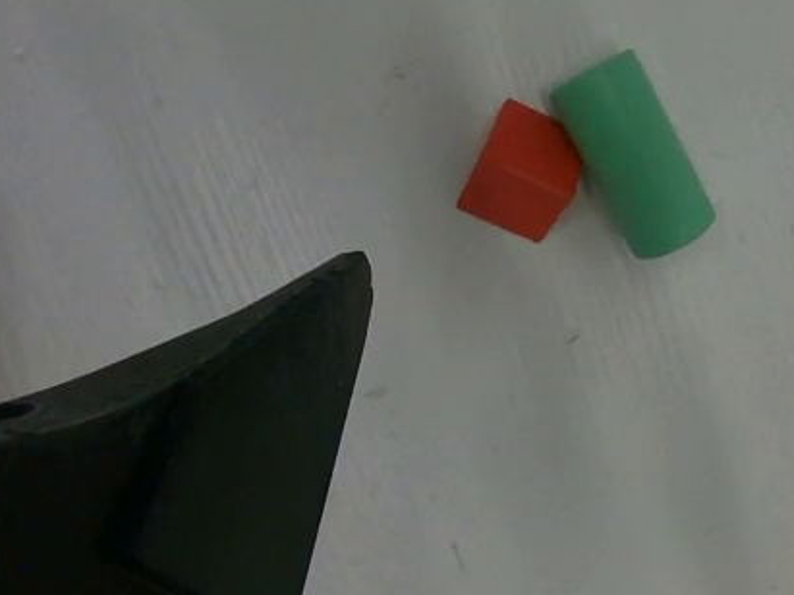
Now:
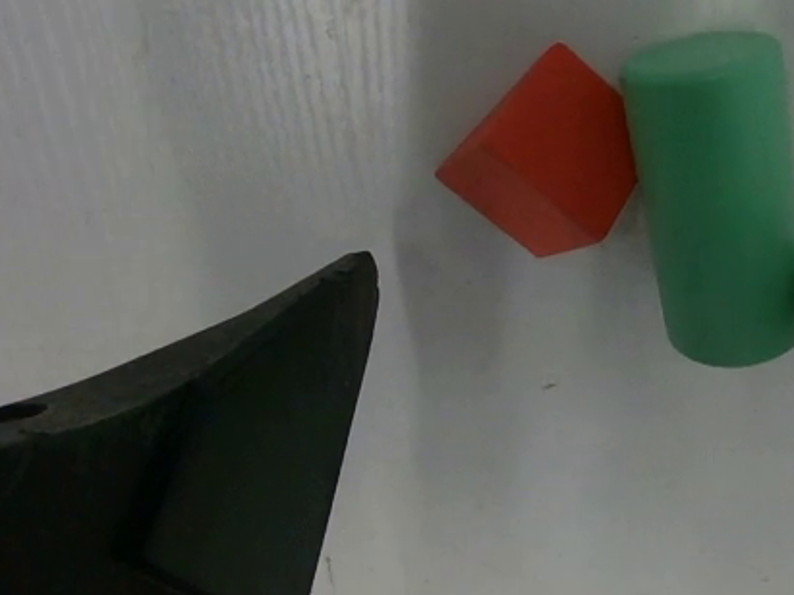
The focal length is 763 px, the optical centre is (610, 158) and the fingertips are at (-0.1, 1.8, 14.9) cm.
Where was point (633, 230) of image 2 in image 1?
[593, 202]
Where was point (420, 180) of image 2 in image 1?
[448, 214]
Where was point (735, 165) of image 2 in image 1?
[634, 122]
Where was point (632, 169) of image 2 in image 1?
[578, 158]
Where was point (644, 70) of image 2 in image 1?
[565, 89]
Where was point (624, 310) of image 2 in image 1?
[606, 262]
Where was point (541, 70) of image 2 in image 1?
[504, 117]
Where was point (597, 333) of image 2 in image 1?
[595, 286]
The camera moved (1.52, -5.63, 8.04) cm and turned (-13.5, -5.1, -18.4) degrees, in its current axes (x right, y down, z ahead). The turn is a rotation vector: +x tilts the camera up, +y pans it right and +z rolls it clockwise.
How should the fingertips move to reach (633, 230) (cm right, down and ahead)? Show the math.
Match in image 1: (593, 202)
Lens distortion: small
With the camera's turn undone = (593, 202) rotated by (13.5, 5.1, 18.4) degrees = (676, 27)
Disparity in y = 27 - 230 = -203 px
Pixels from centre = 27 - 158 = -131 px
Depth = (focal length * move down - pixels from centre * move ahead) / disparity = (763 * (-5.63) - (-131) * 8.04) / (-203) = (-4295.69 - (-1053.24)) / (-203) = -3242.45 / (-203) = 16.0 cm
Right of the camera = (x - centre x) * depth / focal length = (633 - 610) * 16.0 / 763 = 0.5 cm
Down from the camera = (y - centre y) * depth / focal length = (230 - 158) * 16.0 / 763 = 1.5 cm
Offset = (right, down, depth) - fingertips = (0.5, 1.5, 16.0) - (-0.1, 1.8, 14.9) = (0.6, -0.3, 1.1) cm
Would the fingertips close on that exact spot? maybe
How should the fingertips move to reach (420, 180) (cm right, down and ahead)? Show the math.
Match in image 1: (448, 214)
Lens distortion: small
With the camera's turn undone = (448, 214) rotated by (13.5, 5.1, 18.4) degrees = (534, -7)
Disparity in y = -7 - 180 = -187 px
Pixels from centre = -7 - 158 = -165 px
Depth = (focal length * move down - pixels from centre * move ahead) / disparity = (763 * (-5.63) - (-165) * 8.04) / (-187) = (-4295.69 - (-1326.6)) / (-187) = -2969.09 / (-187) = 15.9 cm
Right of the camera = (x - centre x) * depth / focal length = (420 - 610) * 15.9 / 763 = -4.0 cm
Down from the camera = (y - centre y) * depth / focal length = (180 - 158) * 15.9 / 763 = 0.5 cm
Offset = (right, down, depth) - fingertips = (-4.0, 0.5, 15.9) - (-0.1, 1.8, 14.9) = (-3.9, -1.3, 1.0) cm
Would the fingertips close on that exact spot? no
